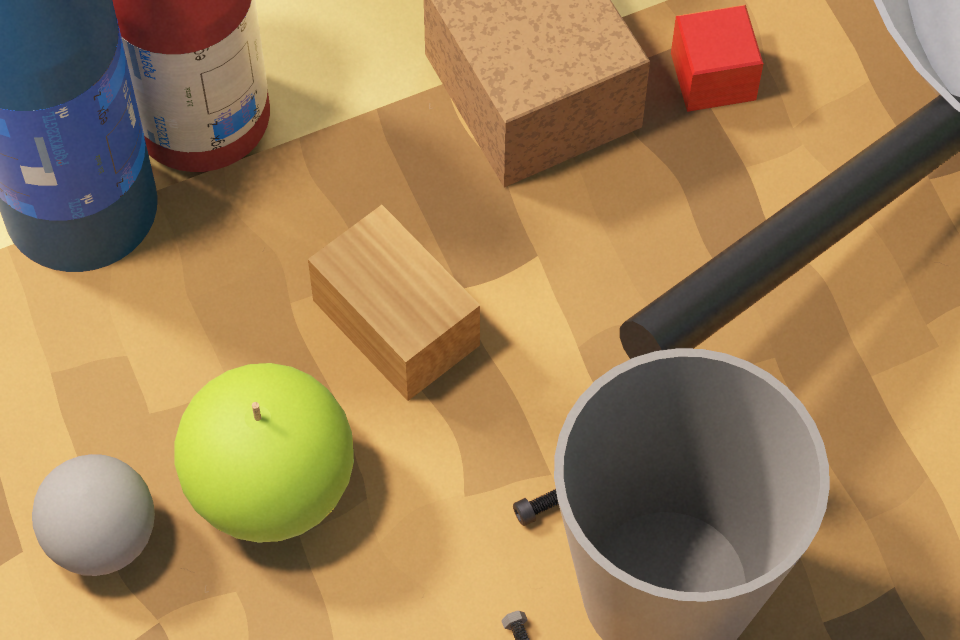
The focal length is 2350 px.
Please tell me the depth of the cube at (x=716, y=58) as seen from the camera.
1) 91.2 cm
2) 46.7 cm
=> 1
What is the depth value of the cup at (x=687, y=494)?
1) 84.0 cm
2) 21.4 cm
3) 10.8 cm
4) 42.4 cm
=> 1
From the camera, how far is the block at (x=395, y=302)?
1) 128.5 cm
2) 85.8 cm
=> 2
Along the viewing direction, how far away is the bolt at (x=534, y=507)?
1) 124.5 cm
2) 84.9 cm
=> 2
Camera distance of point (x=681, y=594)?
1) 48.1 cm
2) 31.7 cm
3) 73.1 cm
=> 3
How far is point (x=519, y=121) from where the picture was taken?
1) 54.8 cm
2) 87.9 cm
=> 2
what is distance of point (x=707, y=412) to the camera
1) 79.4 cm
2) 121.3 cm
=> 1
